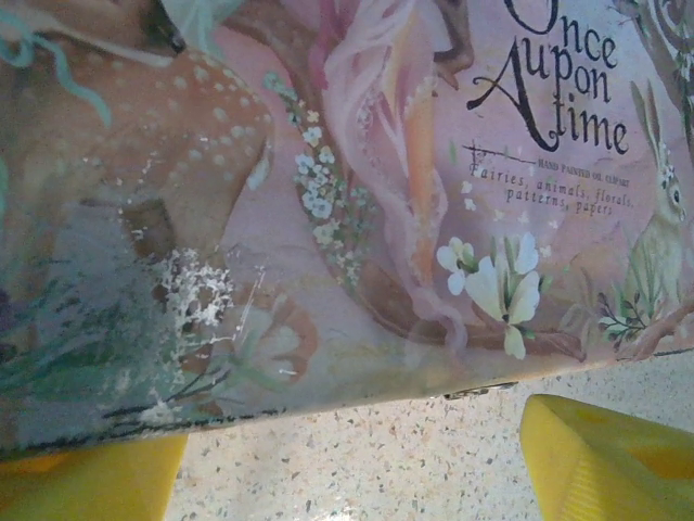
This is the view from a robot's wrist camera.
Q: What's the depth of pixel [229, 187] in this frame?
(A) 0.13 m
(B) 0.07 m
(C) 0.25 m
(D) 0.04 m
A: B
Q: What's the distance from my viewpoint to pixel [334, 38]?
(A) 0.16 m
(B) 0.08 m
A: B
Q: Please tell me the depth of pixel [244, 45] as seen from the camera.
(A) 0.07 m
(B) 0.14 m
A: A
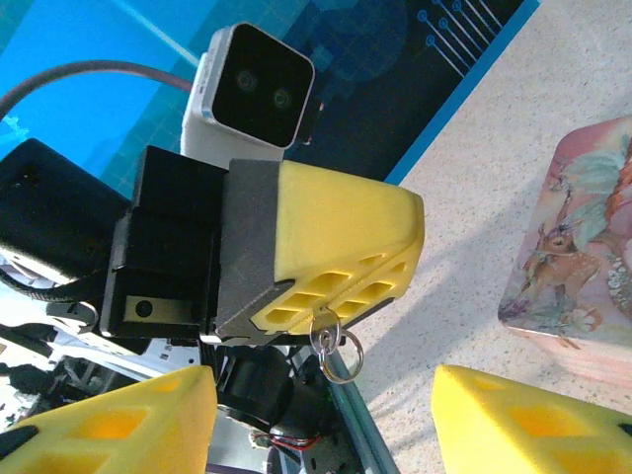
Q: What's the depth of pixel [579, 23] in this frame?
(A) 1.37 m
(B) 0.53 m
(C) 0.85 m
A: B
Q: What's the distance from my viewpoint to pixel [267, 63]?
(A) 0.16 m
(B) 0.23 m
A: A
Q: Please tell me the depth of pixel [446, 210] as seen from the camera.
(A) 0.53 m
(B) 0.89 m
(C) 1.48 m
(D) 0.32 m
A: A
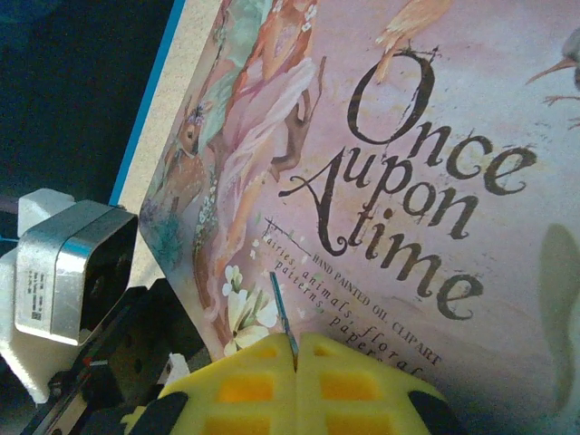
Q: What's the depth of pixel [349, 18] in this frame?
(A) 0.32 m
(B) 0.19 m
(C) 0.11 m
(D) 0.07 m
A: C
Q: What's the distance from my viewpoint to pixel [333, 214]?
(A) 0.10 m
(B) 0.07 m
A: A
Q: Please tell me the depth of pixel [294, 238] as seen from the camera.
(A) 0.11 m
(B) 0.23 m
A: A
